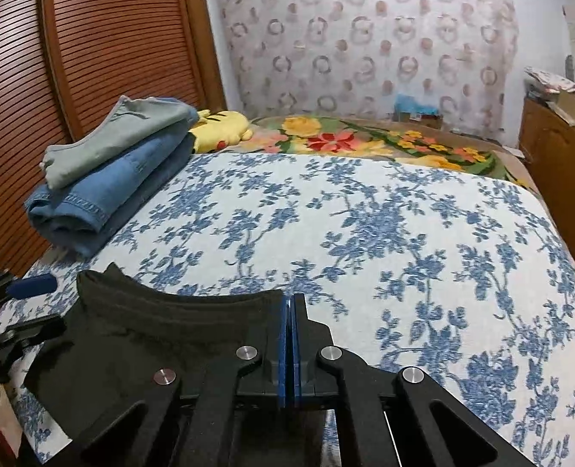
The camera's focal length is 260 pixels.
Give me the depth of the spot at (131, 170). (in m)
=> ~0.288 m
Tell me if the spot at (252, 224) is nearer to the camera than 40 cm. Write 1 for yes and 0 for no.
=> 1
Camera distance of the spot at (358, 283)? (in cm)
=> ~19.4 cm
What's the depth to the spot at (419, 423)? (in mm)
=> ~47 mm
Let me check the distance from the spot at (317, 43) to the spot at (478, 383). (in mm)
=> ~2040 mm
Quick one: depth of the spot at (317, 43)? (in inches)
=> ~61.3 in
